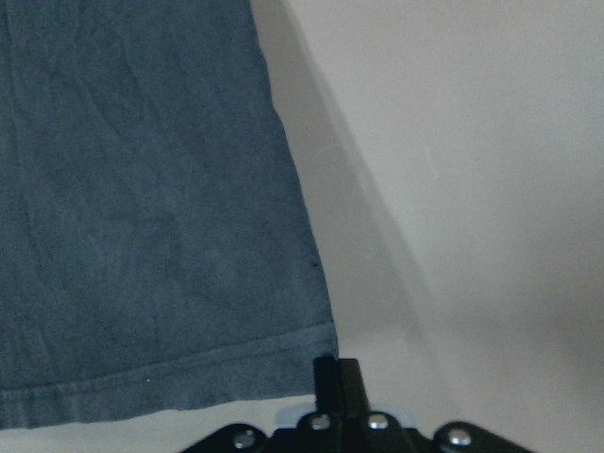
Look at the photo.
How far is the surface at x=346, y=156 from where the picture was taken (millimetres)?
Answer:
222 millimetres
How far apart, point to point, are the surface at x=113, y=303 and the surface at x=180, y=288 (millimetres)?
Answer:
36 millimetres
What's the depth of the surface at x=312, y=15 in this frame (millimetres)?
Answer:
228 millimetres
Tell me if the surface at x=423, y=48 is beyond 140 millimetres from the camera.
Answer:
yes
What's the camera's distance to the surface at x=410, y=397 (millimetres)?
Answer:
210 millimetres
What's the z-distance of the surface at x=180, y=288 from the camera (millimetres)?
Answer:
211 millimetres
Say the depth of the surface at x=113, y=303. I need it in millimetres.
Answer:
216 millimetres
